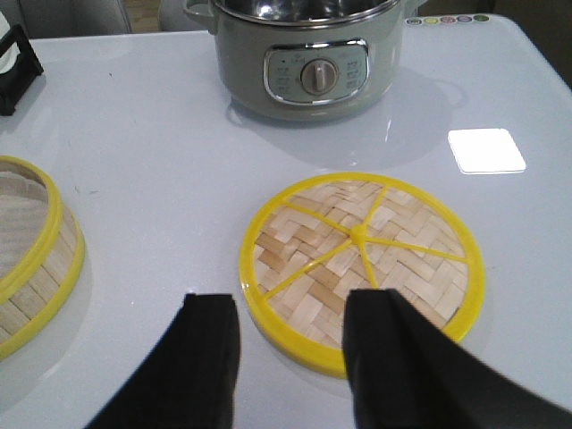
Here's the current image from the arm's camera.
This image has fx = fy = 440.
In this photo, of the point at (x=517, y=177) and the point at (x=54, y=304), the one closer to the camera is the point at (x=54, y=304).
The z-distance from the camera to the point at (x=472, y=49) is 26.9 inches.
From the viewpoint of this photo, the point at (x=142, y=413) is 2.7 inches away.
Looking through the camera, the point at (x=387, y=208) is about 16.9 inches away.
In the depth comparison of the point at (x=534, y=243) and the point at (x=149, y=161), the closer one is the point at (x=534, y=243).
